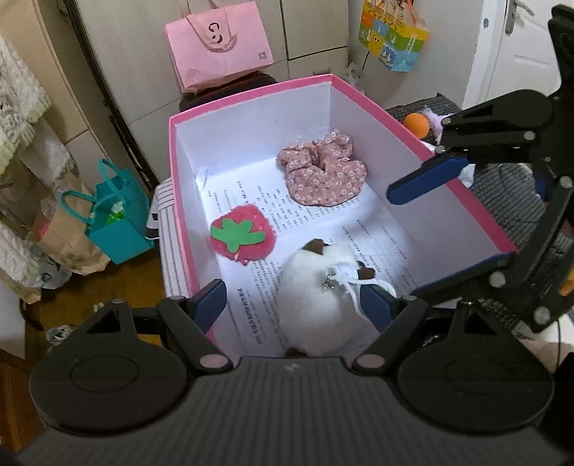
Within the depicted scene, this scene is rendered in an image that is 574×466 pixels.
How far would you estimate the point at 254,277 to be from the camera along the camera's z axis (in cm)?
25.6

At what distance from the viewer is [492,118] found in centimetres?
12.4

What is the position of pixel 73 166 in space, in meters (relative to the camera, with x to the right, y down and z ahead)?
(-0.916, -0.231, 0.834)

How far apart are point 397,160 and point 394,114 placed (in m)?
0.221

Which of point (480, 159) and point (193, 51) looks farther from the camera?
point (193, 51)

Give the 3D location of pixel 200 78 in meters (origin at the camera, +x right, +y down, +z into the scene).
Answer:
(-0.283, -0.451, 0.728)

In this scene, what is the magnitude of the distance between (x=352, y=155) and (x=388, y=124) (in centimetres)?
9.4

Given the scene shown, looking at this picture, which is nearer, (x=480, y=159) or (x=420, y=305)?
(x=420, y=305)

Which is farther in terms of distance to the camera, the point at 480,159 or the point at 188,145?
the point at 188,145

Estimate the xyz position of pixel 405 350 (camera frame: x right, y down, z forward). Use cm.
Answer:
(3.5, 4.0, 6.9)

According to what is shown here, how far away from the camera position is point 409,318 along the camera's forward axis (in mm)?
85

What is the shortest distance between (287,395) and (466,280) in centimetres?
9.7

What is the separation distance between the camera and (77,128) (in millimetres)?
776

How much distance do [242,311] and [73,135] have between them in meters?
1.095

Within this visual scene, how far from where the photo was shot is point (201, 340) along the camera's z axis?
7.3 centimetres

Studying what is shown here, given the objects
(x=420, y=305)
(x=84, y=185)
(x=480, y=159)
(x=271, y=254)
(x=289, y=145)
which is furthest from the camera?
(x=84, y=185)

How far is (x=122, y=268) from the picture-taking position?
1053 millimetres

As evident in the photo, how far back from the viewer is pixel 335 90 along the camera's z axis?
297 millimetres

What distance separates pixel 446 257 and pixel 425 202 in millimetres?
54

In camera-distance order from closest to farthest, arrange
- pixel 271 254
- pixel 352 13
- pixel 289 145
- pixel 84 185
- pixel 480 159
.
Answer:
pixel 480 159, pixel 271 254, pixel 289 145, pixel 84 185, pixel 352 13

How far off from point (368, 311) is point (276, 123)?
25.9cm

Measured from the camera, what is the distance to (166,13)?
0.609 m

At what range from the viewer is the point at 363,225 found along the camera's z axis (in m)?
0.285
